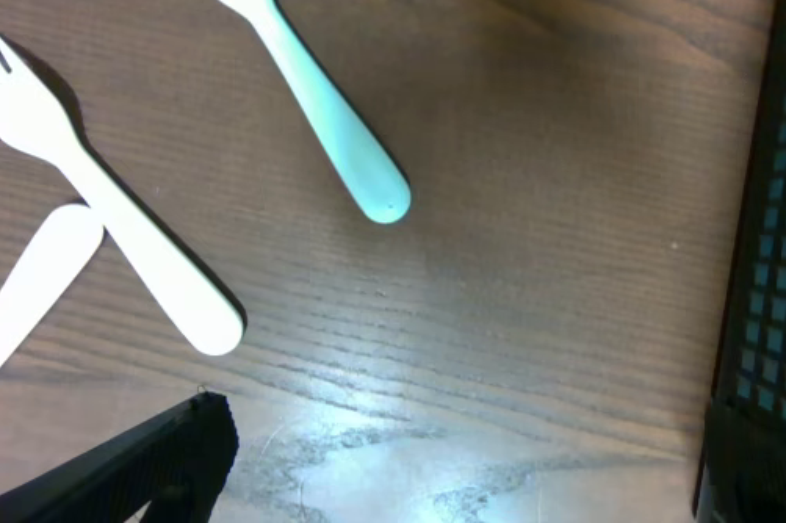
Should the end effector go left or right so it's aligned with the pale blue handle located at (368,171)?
left

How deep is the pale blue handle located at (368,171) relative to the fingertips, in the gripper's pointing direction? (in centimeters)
13.8 cm

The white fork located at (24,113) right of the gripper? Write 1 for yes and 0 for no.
0

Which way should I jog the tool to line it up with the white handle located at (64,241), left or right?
left

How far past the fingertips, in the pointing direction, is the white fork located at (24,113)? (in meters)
0.133 m

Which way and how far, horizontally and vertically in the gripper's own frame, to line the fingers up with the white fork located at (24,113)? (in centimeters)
left: 17.7 cm, up: 3.0 cm

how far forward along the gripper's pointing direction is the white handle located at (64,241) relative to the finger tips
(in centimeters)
11.7 cm

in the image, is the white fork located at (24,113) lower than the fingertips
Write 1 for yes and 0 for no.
0

